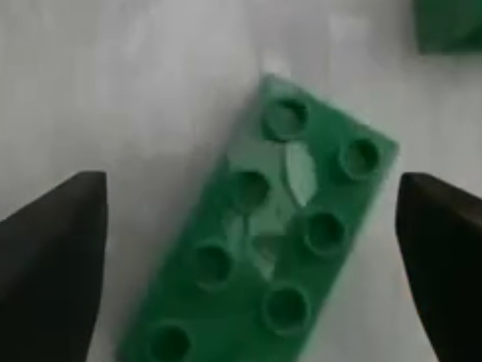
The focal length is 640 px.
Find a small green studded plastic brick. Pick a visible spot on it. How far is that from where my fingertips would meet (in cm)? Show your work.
Where the fingertips would meet: at (257, 196), depth ≈ 10.9 cm
Small green studded plastic brick: at (259, 248), depth ≈ 12.7 cm
Ahead = object depth - fingertip depth = 12.7 - 10.9 = 1.8 cm
Right of the fingertips ≈ 0.2 cm
Down from the fingertips ≈ 1.3 cm
Straight-line distance = sqrt(ahead^2 + right^2 + down^2) = sqrt(1.8^2 + 0.2^2 + 1.3^2) = 2.2 cm
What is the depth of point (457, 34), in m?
0.142
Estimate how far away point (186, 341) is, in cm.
12.4
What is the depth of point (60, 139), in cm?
14.8
